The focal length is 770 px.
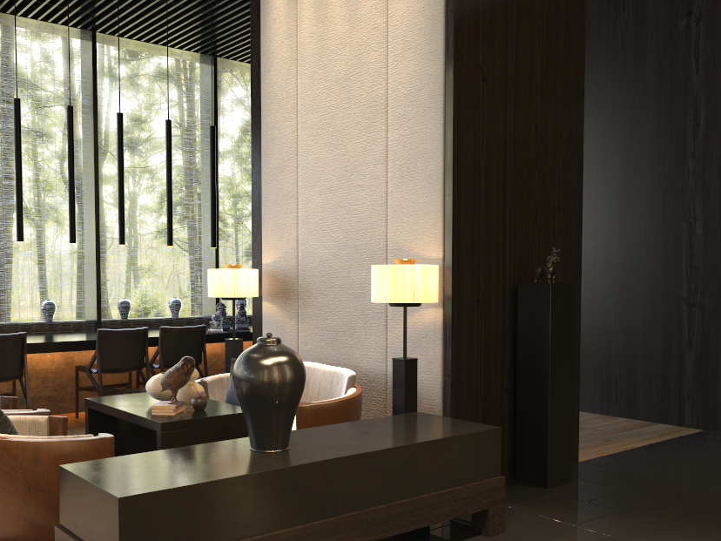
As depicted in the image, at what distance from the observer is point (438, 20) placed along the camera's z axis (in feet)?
14.9

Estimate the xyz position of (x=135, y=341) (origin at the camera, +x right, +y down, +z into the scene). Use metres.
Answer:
(-1.97, 0.62, 6.67)

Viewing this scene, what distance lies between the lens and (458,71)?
4.44 m

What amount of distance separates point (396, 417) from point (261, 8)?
3518 mm

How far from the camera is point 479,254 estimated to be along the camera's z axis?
4.55m

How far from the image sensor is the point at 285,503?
2895 millimetres

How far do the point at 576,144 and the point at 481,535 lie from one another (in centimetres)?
272

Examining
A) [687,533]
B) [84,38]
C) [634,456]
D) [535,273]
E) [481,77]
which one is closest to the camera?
[687,533]

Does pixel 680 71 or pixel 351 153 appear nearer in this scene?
pixel 351 153

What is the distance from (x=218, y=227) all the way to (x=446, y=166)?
546 cm

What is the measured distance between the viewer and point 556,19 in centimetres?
503

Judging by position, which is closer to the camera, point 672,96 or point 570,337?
point 570,337

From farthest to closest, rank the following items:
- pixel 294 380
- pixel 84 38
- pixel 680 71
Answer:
pixel 84 38 → pixel 680 71 → pixel 294 380

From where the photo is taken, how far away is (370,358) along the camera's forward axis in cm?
496

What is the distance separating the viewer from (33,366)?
22.5ft

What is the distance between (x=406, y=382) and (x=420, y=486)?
969 millimetres

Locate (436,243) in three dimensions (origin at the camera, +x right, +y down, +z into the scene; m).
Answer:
(0.44, -0.15, 4.53)

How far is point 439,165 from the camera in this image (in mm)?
4520

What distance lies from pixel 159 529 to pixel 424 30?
325 centimetres

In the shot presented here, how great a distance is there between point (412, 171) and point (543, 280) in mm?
1112

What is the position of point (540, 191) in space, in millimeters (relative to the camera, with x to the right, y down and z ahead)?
(1129, -494, 4922)

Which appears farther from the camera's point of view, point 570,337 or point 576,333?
point 576,333

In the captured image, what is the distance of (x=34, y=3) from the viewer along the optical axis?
8078 mm
